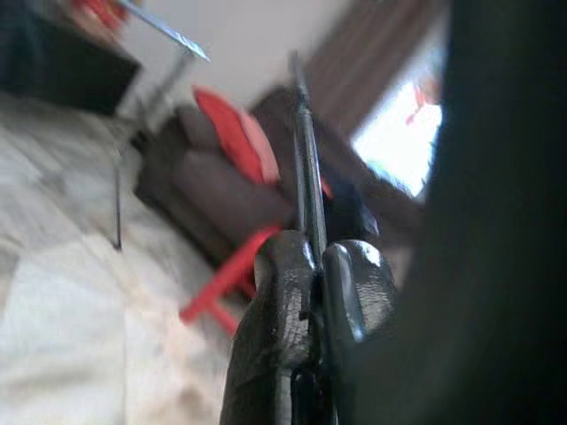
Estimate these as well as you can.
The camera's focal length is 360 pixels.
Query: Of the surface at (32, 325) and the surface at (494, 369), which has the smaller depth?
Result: The surface at (494, 369)
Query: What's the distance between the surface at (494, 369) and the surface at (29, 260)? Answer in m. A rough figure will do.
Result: Roughly 1.30 meters
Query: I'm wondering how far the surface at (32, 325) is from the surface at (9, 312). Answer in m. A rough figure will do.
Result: Roughly 0.06 meters
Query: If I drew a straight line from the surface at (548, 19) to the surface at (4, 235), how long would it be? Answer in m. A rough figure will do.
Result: Roughly 1.36 meters
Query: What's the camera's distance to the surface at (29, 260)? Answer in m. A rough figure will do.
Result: Roughly 1.07 meters
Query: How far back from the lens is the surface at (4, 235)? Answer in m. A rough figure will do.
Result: Roughly 1.08 meters
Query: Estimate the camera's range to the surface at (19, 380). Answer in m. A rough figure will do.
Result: Roughly 0.83 meters
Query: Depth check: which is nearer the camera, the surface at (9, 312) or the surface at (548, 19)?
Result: The surface at (548, 19)
